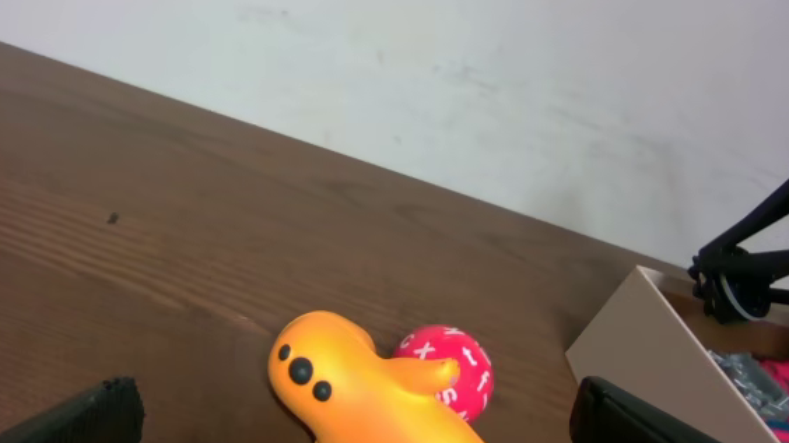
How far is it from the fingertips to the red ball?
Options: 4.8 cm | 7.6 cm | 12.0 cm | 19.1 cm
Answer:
19.1 cm
